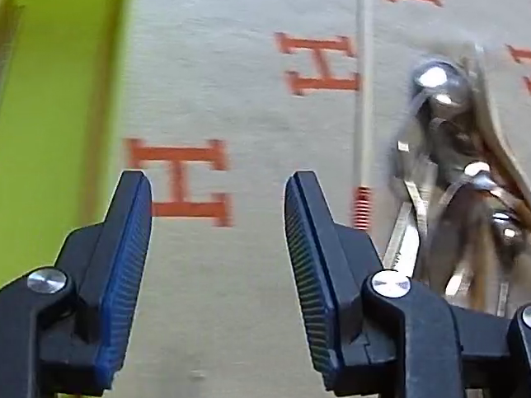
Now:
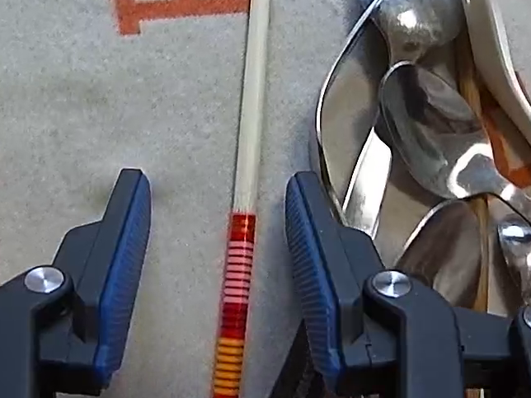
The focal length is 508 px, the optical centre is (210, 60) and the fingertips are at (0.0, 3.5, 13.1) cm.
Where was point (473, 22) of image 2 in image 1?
[478, 104]
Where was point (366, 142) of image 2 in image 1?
[420, 161]
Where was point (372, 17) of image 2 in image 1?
[423, 96]
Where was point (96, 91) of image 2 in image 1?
[283, 122]
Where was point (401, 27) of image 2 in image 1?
[439, 102]
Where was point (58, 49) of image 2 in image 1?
[258, 98]
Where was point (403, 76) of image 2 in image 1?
[442, 126]
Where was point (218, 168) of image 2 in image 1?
[348, 167]
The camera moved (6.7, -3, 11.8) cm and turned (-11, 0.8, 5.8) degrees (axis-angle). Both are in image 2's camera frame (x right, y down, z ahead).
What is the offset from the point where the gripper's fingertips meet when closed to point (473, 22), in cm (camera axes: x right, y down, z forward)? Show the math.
Match in image 1: (478, 104)
Lens distortion: too large to triangulate
Depth by eye ≈ 14.2 cm
Right of the camera ≈ 8.2 cm
Down from the camera ≈ -1.2 cm
From the fingertips = (right, down, depth) − fingertips = (8.2, -1.2, 14.2) − (0.0, 3.5, 13.1) = (8.2, -4.7, 1.1) cm
If I closed now, would that point be between the fingertips? no
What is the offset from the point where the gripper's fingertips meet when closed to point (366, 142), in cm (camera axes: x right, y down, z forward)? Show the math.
Match in image 1: (420, 161)
Lens distortion: large, but it has little effect on this depth
With the camera's turn undone = (420, 161) rotated by (11, -0.8, -5.8) degrees = (413, 41)
Disparity in y = 41 − 142 = -101 px
Pixels from centre = 41 − 60 = -19 px
Depth = (focal length × move down − pixels from centre × move ahead) ÷ disparity = (508 × (-3) − (-19) × 11.8) ÷ (-101) = (-1524 − (-224.2)) ÷ (-101) = -1299.8 ÷ (-101) = 12.9 cm
Right of the camera ≈ 4.1 cm
Down from the camera ≈ 2.2 cm
From the fingertips = (right, down, depth) − fingertips = (4.1, 2.2, 12.9) − (0.0, 3.5, 13.1) = (4.1, -1.3, -0.2) cm
If I closed now, would that point be between the fingertips? maybe
